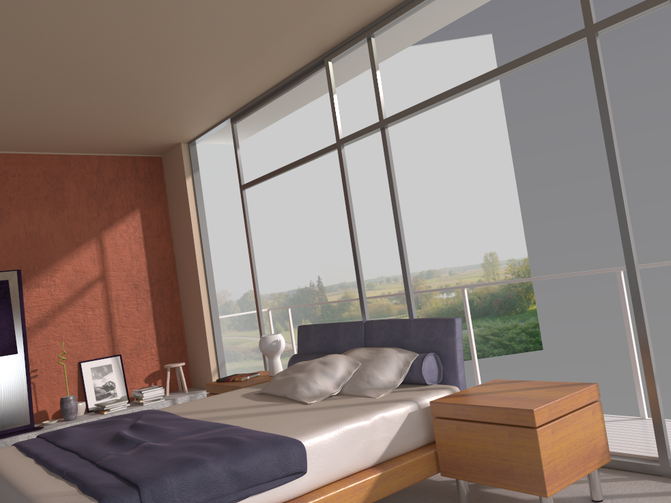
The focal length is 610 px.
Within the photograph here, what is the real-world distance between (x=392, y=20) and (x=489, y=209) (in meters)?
20.3

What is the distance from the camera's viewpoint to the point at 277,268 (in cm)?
2394

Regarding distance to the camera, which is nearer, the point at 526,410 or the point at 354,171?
the point at 526,410

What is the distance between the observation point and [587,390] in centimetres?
295

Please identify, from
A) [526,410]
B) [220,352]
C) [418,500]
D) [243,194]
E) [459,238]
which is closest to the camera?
[526,410]

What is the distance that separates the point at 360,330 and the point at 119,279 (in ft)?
12.5

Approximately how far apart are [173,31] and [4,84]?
1544 mm

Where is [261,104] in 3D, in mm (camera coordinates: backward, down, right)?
(-5937, -1438, -729)

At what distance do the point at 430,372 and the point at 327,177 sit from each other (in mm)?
20855

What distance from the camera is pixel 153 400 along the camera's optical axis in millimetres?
6543

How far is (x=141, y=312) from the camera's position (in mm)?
7105

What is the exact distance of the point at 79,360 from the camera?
661 centimetres

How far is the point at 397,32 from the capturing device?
4835 millimetres

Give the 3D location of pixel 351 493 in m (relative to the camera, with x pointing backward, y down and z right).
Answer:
(-2.81, 1.13, 0.07)

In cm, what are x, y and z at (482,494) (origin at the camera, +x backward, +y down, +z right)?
(-328, 132, 80)

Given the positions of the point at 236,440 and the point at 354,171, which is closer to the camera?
the point at 236,440

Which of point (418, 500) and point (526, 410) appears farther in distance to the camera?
point (418, 500)

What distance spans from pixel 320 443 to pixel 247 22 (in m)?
2.95

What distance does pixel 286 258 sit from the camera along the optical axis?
78.6ft

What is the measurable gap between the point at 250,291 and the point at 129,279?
16.9m

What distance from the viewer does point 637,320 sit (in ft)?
10.5

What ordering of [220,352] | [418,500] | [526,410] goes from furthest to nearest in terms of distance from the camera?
[220,352]
[418,500]
[526,410]

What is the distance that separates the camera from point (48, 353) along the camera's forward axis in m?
6.43
